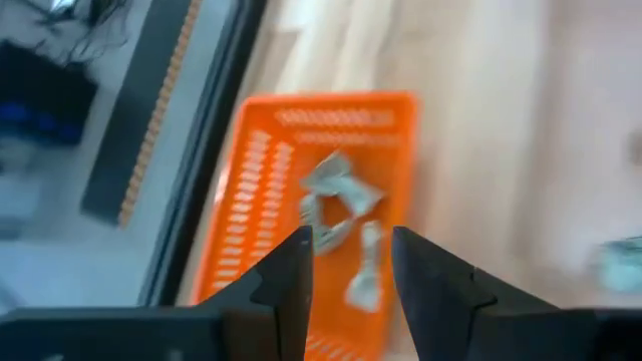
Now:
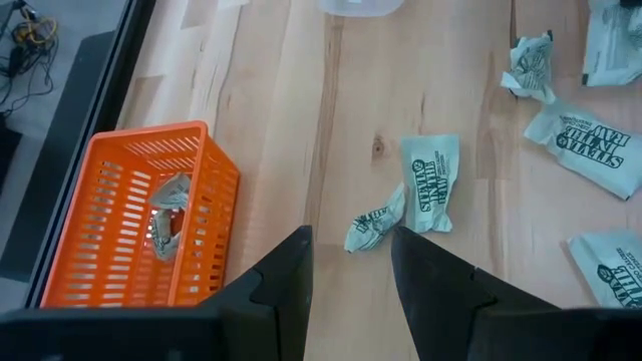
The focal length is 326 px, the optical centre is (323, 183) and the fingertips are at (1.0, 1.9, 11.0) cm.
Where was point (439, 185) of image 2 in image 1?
out of view
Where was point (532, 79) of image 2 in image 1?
out of view
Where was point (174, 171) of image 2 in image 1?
[331, 147]
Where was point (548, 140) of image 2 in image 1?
out of view
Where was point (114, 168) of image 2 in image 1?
[263, 140]
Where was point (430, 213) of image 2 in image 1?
out of view
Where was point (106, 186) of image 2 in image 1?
[254, 160]
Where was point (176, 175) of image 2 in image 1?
[334, 153]
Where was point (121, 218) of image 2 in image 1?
[265, 198]
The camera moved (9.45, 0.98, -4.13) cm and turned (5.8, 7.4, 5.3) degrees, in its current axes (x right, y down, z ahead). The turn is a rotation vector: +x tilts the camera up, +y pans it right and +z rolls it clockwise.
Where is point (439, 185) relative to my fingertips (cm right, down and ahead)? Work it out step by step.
Match in image 1: out of view, so can't triangulate
Estimated depth ≈ 19.0 cm
Right of the camera = (x - centre x) × depth / focal length = (439 - 323) × 19.0 / 326 = 6.8 cm
Down from the camera = (y - centre y) × depth / focal length = (185 - 183) × 19.0 / 326 = 0.1 cm
From the fingertips = (right, down, depth) - fingertips = (6.8, 0.1, 19.0) - (1.0, 1.9, 11.0) = (5.8, -1.8, 8.0) cm
Would closing now pinch that exact spot? no
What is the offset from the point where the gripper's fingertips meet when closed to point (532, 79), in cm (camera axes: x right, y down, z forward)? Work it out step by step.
Match in image 1: out of view, so can't triangulate
Estimated depth ≈ 18.7 cm
Right of the camera = (x - centre x) × depth / focal length = (532 - 323) × 18.7 / 326 = 12.0 cm
Down from the camera = (y - centre y) × depth / focal length = (79 - 183) × 18.7 / 326 = -6.0 cm
From the fingertips = (right, down, depth) - fingertips = (12.0, -6.0, 18.7) - (1.0, 1.9, 11.0) = (11.0, -7.9, 7.7) cm
Would closing now pinch that exact spot? no
